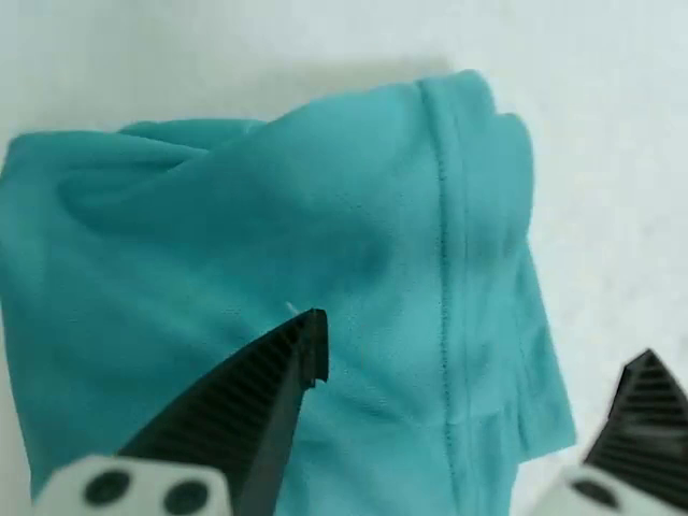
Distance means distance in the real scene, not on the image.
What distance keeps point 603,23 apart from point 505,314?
0.327ft

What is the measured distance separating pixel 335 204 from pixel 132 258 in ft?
0.247

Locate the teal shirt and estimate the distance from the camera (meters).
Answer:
(269, 237), 0.164 meters

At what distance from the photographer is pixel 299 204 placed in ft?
0.519

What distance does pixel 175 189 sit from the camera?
0.536ft

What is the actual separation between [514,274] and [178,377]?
0.397ft

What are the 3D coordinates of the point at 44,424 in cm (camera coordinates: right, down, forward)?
(-11.1, 5.9, 17.3)

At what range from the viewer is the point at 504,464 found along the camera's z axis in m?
0.167

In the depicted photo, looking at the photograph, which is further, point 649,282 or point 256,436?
point 649,282

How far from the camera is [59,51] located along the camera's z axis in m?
0.175

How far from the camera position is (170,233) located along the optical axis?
16.8 cm

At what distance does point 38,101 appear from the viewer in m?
0.177

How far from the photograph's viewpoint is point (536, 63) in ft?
0.524

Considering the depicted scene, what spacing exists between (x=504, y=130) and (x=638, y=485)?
11.5 cm

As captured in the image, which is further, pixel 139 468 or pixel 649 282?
pixel 649 282

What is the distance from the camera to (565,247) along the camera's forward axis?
0.165m

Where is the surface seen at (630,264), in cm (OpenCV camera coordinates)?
(9.3, 0.2, 16.3)

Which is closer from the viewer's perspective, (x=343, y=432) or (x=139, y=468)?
(x=139, y=468)
